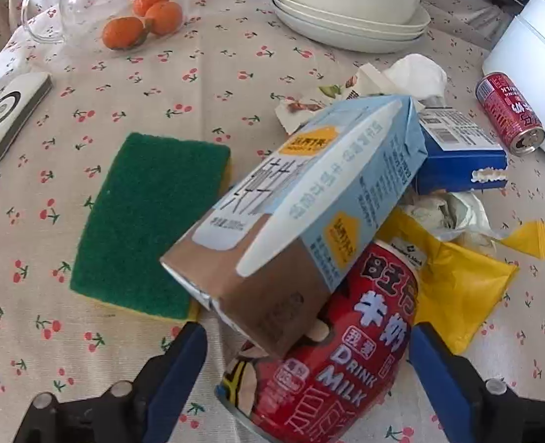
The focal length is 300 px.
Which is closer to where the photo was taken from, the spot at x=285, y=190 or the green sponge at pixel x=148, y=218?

the spot at x=285, y=190

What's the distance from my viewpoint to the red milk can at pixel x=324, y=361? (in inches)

roughly 3.5 inches

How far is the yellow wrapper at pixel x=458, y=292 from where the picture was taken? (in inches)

roughly 5.0 inches

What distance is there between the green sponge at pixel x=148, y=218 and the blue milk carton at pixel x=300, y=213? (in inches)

roughly 2.9 inches

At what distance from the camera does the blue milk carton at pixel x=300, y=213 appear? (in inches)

roughly 3.4 inches

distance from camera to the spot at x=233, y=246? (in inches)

roughly 3.3 inches

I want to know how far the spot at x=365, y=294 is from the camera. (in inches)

roughly 3.9 inches

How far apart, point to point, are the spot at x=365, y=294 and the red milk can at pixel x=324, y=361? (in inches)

roughly 1.1 inches

